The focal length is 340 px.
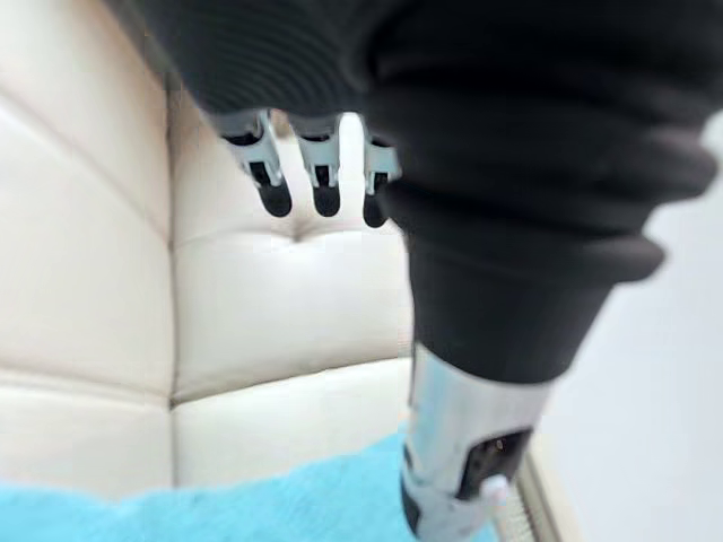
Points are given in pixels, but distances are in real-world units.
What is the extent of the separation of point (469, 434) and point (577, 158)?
5.3 cm

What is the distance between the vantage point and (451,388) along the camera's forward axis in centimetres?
6.4

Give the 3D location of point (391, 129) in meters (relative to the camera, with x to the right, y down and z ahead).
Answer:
(0.003, -0.025, 0.055)

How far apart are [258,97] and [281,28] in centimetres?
2.4

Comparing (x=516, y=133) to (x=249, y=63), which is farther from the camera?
(x=249, y=63)

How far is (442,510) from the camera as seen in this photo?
0.08 meters

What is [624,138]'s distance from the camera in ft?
0.14

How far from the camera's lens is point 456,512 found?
0.08m

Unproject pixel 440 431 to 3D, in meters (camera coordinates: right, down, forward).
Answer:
(0.014, 0.031, 0.071)

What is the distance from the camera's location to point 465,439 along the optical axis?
6.9cm

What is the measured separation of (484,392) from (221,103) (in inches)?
3.42

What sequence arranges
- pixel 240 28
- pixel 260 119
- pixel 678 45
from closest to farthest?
pixel 678 45
pixel 240 28
pixel 260 119

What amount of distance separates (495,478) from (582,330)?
0.04 meters

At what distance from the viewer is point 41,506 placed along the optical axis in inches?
4.73

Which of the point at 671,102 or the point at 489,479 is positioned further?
the point at 489,479

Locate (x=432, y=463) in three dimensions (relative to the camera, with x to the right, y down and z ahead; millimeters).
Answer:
(13, 40, 75)

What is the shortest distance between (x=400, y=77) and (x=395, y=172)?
3.24 inches

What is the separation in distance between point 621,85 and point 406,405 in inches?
14.00

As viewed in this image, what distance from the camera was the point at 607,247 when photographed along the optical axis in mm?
49

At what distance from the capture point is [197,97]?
0.268ft

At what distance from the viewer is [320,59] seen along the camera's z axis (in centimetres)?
6.1

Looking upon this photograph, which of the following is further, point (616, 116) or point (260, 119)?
point (260, 119)

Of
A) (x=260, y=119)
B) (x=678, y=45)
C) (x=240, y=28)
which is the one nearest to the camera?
(x=678, y=45)
